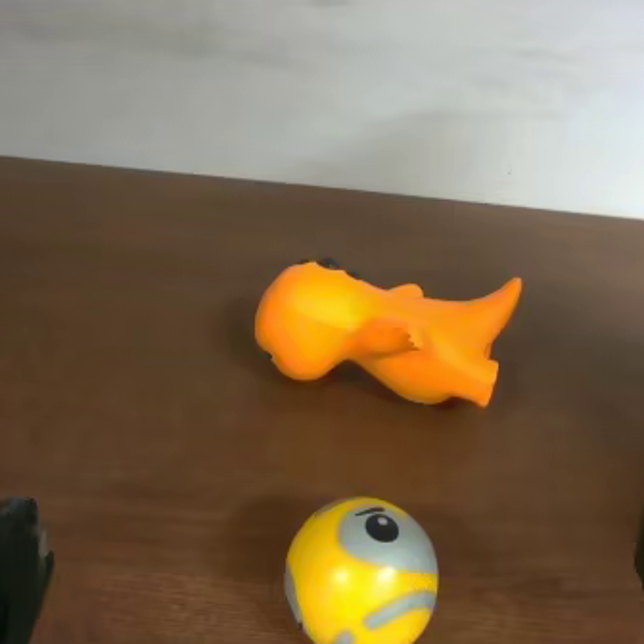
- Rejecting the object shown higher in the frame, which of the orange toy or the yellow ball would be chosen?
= the yellow ball
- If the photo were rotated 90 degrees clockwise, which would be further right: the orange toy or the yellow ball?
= the orange toy
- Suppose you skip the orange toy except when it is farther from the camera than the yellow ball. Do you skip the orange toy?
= no
